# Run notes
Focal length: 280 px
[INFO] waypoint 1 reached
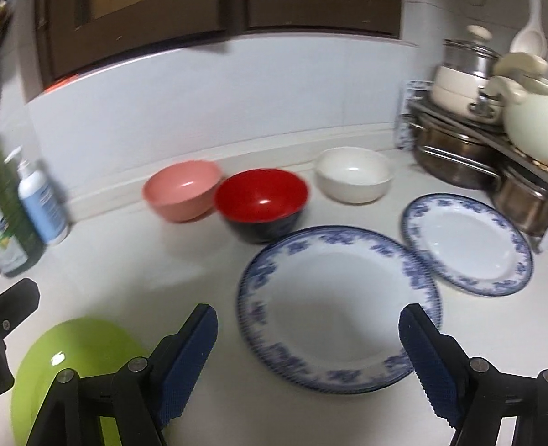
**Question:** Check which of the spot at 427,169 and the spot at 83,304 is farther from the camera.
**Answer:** spot at 427,169

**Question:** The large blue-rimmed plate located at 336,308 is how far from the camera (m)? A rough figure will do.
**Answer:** 0.28

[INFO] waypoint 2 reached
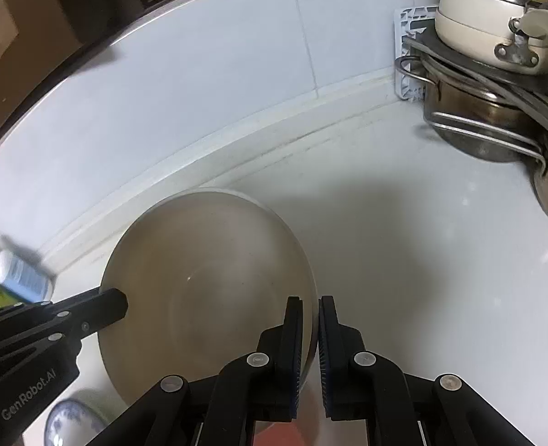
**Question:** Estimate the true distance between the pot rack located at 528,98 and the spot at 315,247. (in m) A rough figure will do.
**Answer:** 0.28

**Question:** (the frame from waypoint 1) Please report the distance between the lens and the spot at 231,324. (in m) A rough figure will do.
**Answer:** 0.27

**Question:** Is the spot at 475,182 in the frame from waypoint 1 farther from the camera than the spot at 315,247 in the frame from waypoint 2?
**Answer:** Yes

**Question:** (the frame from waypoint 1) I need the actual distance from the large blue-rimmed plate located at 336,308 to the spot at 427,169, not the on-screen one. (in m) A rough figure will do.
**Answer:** 0.38

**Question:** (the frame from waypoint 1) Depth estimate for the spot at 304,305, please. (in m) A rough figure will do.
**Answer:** 0.28

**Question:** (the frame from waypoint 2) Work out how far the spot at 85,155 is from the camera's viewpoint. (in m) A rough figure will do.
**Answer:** 0.32

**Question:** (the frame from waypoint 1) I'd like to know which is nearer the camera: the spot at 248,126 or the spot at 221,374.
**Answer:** spot at 221,374

